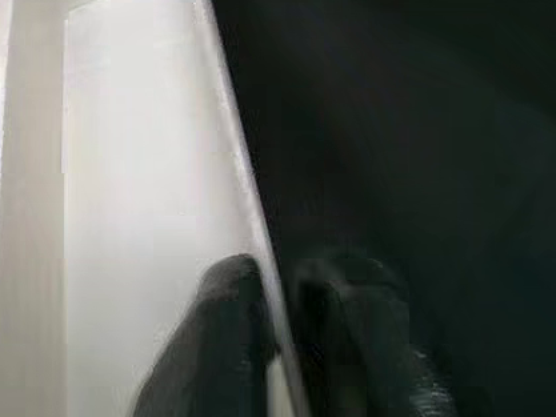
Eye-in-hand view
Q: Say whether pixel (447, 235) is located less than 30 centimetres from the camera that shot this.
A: Yes.
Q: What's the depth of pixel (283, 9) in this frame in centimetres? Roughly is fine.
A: 21
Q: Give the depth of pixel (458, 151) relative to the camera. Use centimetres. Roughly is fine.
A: 17
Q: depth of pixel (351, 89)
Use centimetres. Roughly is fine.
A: 19
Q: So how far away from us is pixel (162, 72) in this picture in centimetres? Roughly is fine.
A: 19
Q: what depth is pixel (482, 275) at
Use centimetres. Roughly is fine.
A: 14
